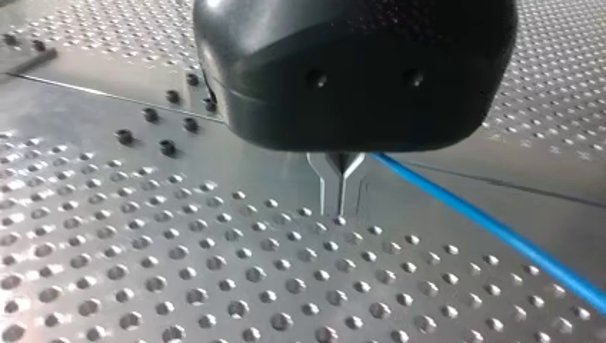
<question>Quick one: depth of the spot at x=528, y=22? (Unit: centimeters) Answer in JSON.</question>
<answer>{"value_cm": 52.5}</answer>
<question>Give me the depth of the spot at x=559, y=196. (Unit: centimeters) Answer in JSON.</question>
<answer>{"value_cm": 27.0}</answer>
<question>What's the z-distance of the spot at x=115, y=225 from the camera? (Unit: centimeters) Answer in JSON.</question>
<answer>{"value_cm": 22.6}</answer>
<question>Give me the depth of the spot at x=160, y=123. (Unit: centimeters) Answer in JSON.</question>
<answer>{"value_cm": 30.2}</answer>
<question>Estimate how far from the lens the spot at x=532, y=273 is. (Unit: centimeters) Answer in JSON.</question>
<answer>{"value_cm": 22.1}</answer>
